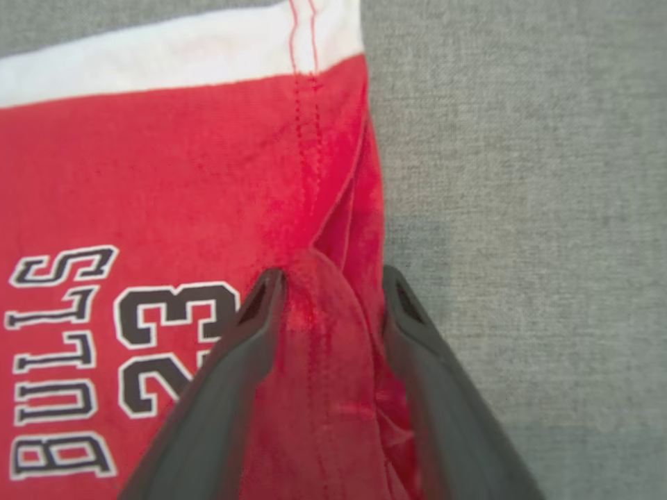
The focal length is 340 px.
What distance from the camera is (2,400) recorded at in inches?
3.61

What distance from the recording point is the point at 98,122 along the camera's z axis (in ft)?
0.324

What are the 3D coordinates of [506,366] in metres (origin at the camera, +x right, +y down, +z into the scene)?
(0.049, 0.033, 0.099)

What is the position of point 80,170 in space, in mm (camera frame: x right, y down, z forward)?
(-75, -24, 97)

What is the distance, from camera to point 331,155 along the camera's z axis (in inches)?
3.81

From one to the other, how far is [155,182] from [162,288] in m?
0.031

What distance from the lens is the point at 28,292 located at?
3.65 inches

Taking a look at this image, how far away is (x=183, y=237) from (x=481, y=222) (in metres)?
0.085

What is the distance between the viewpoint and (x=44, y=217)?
0.095 meters

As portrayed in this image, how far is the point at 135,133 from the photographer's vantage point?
0.324 ft

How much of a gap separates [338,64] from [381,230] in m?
0.050

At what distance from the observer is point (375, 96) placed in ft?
0.328

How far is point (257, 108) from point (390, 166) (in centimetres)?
4.3

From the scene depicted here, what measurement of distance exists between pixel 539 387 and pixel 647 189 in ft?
0.212

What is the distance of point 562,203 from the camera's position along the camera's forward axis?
0.324ft

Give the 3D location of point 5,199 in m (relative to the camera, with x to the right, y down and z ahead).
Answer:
(-0.100, -0.015, 0.096)

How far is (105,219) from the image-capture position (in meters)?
0.096
